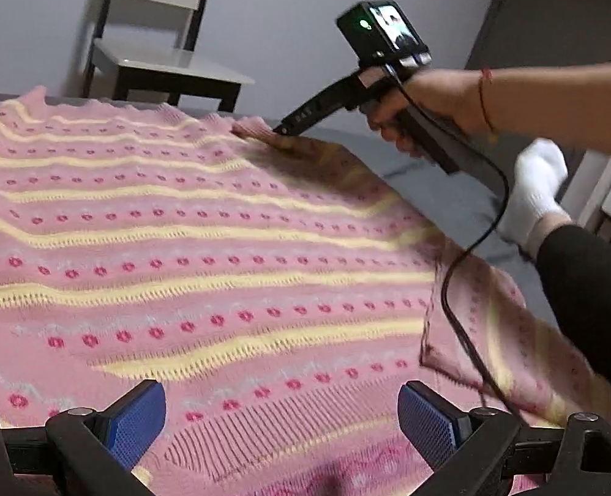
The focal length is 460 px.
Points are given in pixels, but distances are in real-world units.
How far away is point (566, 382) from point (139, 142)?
0.39 meters

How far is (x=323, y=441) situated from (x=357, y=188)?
1.000 feet

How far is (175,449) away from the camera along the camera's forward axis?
14.6cm

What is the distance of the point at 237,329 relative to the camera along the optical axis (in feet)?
0.71

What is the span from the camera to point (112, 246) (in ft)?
0.78

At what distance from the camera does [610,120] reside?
0.28 metres

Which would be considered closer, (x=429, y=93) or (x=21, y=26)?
(x=429, y=93)

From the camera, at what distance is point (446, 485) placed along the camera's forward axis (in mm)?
69

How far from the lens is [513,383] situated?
0.802 ft

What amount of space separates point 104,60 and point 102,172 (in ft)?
3.36

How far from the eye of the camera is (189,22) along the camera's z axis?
4.771 feet

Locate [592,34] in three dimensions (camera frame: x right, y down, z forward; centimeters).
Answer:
(155.5, -117.2, 192.2)

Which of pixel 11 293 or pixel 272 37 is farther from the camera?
pixel 272 37

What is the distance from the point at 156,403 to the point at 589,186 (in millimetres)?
2277

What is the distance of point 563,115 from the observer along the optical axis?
1.023 ft

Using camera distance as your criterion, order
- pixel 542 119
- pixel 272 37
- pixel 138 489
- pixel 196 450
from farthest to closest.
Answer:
pixel 272 37 > pixel 542 119 > pixel 196 450 > pixel 138 489

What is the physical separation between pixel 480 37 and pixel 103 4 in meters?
2.13

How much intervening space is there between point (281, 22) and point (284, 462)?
1844 mm

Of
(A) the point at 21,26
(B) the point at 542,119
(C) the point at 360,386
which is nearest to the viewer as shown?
(C) the point at 360,386

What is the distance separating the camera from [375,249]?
350 mm

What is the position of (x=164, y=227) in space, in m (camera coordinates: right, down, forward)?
(-0.085, -0.013, 0.268)

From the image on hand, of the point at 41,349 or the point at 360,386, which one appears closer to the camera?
the point at 41,349

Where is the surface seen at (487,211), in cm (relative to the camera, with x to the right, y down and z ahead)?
(26.0, -5.4, 62.1)
